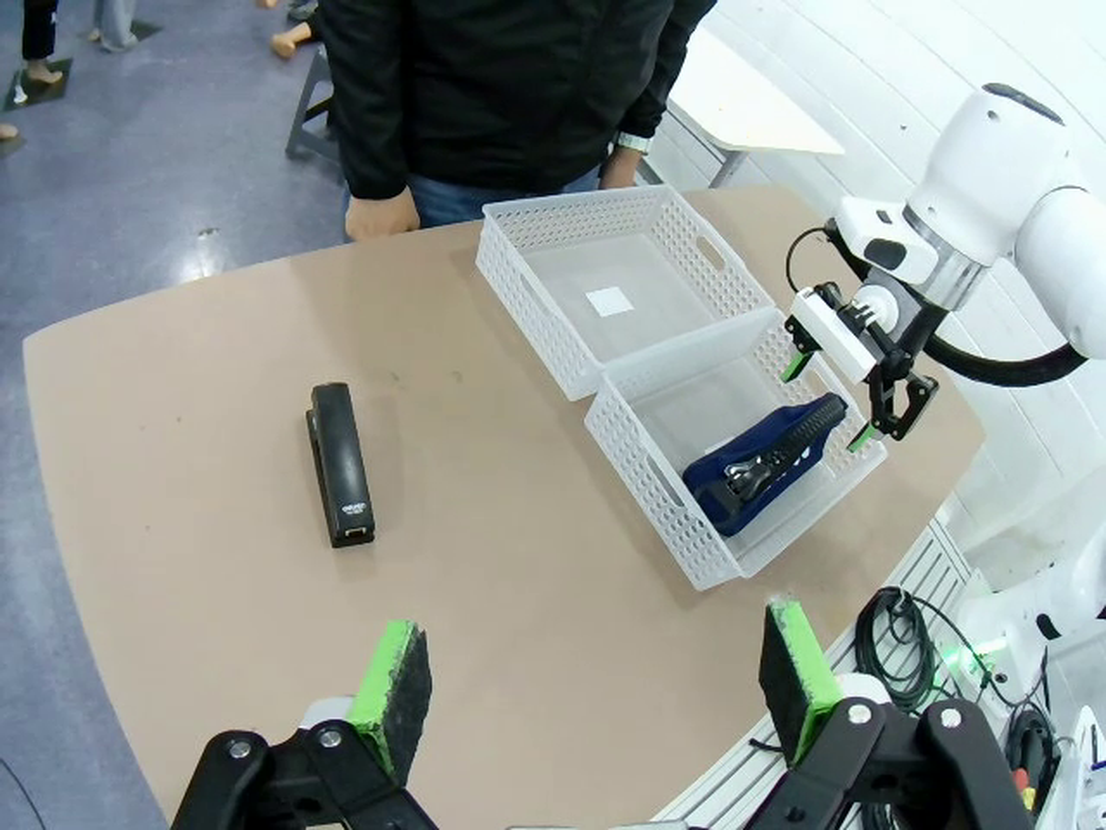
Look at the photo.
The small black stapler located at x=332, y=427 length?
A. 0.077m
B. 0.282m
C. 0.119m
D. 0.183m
C
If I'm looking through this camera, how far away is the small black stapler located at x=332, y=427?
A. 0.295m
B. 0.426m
B
